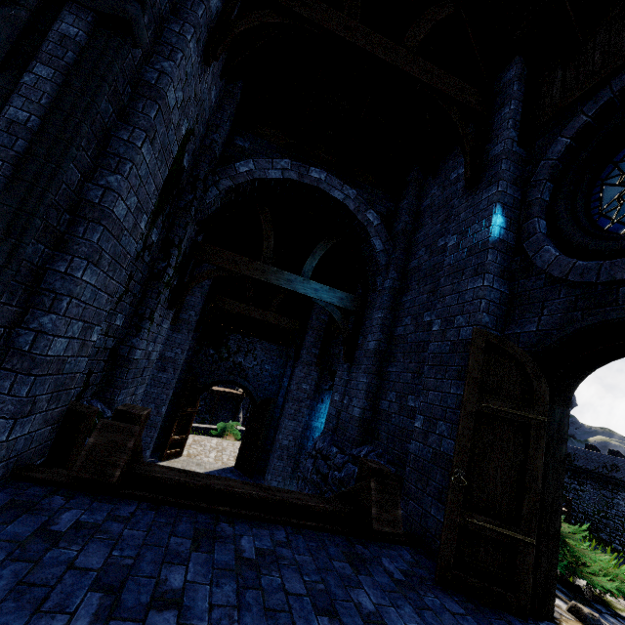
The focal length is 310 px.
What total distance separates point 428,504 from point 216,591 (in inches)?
110

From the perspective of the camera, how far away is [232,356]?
50.0 ft

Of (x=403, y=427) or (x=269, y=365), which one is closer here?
(x=403, y=427)

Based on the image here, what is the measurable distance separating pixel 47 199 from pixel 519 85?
21.2 ft

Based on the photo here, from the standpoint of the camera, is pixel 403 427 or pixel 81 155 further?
pixel 403 427

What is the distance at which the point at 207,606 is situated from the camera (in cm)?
204

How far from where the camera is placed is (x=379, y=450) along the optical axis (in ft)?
19.0

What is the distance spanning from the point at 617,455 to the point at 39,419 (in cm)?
6284

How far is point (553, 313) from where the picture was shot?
357 centimetres

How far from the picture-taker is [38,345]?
9.05 ft

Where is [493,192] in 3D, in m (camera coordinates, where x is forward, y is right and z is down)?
(4.61, 2.67, -1.77)

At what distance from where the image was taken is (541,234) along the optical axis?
12.9 feet

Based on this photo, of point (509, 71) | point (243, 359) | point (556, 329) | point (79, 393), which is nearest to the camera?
point (556, 329)

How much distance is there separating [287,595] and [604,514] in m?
57.4

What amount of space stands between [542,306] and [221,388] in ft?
120

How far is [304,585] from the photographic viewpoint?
2.52 m

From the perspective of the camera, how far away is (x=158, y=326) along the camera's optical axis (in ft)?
21.5

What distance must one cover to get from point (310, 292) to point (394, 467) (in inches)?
167

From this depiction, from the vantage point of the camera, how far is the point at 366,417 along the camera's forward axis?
6.54m

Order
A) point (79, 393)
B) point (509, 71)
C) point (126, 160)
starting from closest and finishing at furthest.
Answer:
point (126, 160) < point (79, 393) < point (509, 71)

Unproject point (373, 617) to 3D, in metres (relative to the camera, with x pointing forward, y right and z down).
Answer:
(2.37, 0.46, 2.31)

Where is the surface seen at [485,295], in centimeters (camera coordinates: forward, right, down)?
(417, 231, -23)

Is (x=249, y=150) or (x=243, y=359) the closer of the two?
(x=249, y=150)
